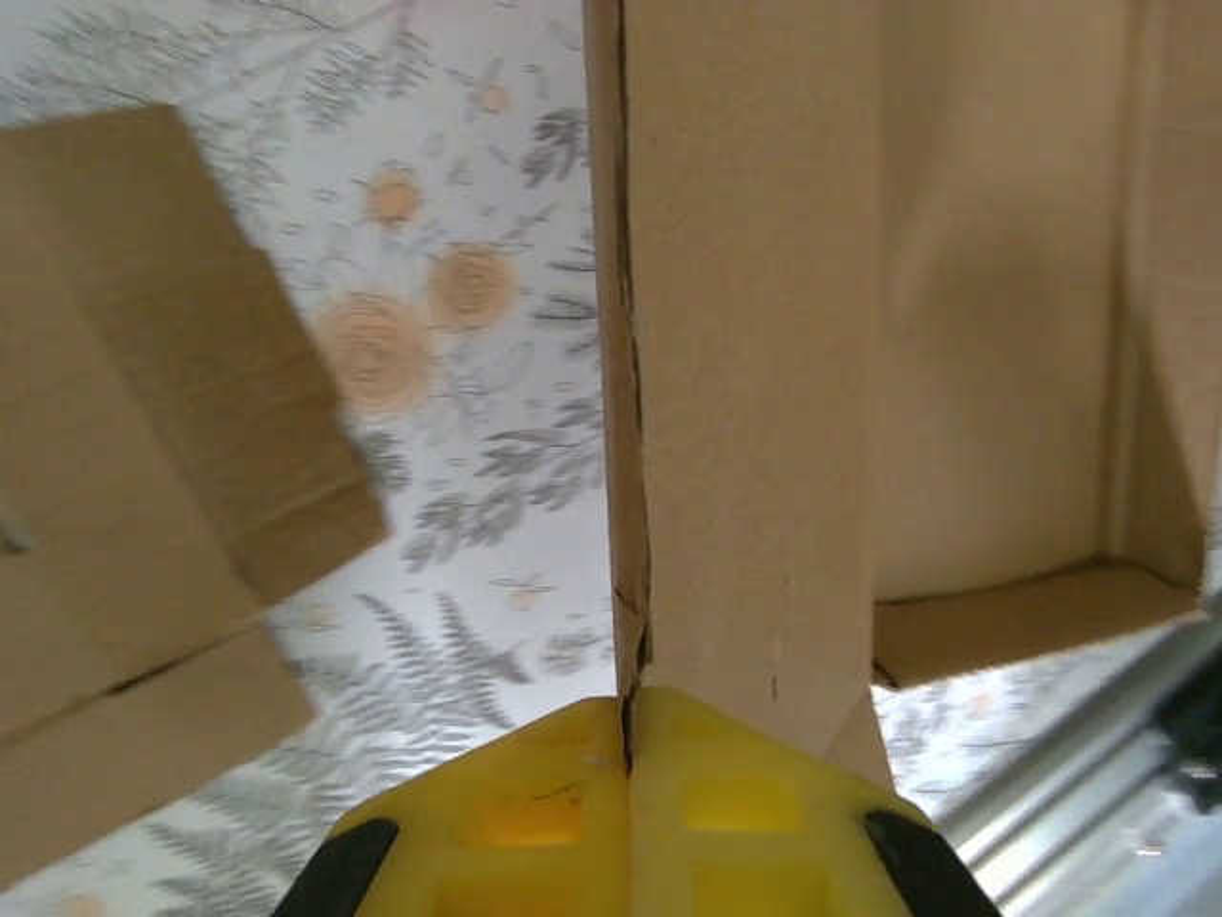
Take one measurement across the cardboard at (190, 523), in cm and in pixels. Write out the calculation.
Physical span ≈ 21.3 cm
Edges: (190, 142), (190, 789)
Apparent span = 789 − 142 = 647 px
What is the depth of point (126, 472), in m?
0.22
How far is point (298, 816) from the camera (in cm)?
26.6
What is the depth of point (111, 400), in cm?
21.4
